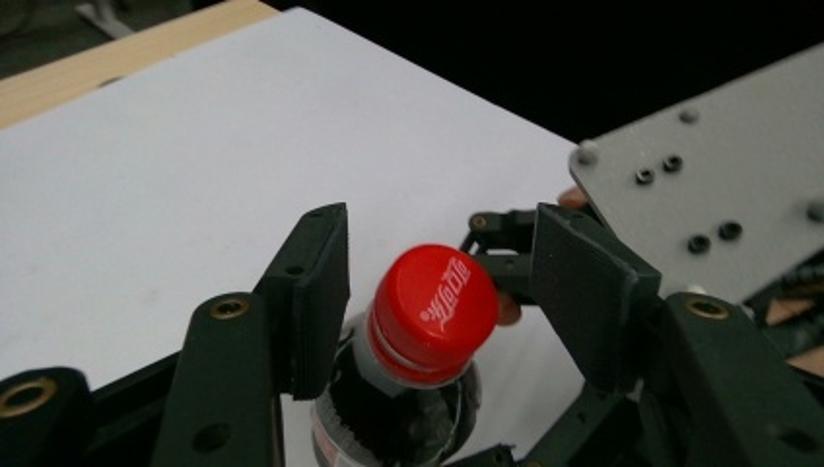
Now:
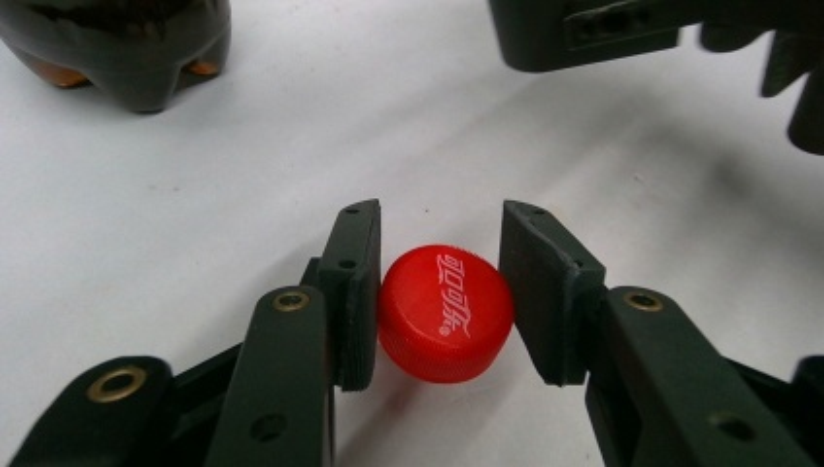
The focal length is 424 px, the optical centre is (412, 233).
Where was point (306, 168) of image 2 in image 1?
hidden
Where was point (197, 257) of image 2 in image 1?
hidden
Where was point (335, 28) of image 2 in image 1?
[251, 256]
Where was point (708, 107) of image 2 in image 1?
hidden
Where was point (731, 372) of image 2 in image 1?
on the gripper
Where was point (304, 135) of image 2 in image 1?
hidden
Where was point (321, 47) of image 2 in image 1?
[244, 272]
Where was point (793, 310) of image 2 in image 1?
[515, 373]
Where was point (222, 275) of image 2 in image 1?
hidden
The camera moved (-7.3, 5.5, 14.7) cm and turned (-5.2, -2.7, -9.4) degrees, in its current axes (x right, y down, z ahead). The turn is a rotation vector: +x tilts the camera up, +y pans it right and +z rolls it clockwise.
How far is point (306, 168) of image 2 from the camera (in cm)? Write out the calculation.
In image 1: hidden, so can't triangulate
Estimated depth ≈ 13.8 cm
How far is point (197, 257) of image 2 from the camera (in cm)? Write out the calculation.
In image 1: hidden, so can't triangulate
Estimated depth ≈ 11.5 cm
